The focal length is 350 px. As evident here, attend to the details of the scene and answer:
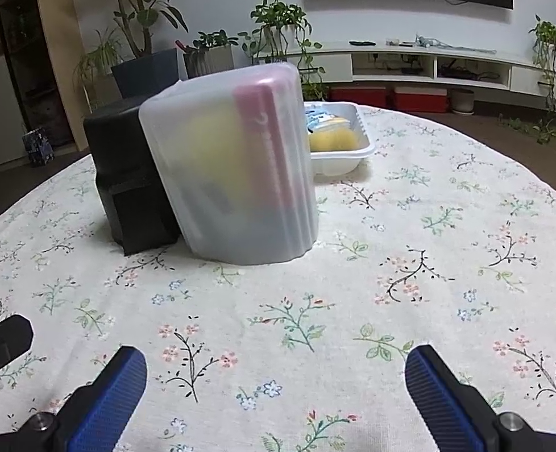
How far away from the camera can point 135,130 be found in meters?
0.241

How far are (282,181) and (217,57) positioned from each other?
1.820 m

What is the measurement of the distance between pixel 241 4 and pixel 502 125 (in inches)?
67.14

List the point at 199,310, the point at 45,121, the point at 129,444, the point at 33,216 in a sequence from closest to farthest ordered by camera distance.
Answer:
the point at 129,444
the point at 199,310
the point at 33,216
the point at 45,121

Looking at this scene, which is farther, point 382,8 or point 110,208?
point 382,8

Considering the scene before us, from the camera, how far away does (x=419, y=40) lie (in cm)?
174.3

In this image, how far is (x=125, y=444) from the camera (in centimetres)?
13.3

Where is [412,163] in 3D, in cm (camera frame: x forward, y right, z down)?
(34.4, 14.1, -6.7)

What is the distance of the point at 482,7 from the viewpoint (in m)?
1.615

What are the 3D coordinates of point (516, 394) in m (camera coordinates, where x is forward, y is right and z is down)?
(0.126, 0.118, 0.080)

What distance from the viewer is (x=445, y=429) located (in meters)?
0.074

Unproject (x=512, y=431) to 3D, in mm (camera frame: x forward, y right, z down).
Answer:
(58, 56, 47)

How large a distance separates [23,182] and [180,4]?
5.195 ft

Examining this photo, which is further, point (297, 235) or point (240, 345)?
point (297, 235)

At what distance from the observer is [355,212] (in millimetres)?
278

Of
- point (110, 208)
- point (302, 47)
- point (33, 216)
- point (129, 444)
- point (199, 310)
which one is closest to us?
point (129, 444)

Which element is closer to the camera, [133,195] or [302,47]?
[133,195]

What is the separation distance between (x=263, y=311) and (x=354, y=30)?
7.029 ft

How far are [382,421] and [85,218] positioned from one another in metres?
0.338

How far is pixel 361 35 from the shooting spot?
6.164 ft

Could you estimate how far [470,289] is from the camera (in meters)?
0.190

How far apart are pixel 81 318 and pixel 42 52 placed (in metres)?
2.577

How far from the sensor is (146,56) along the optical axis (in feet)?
5.684
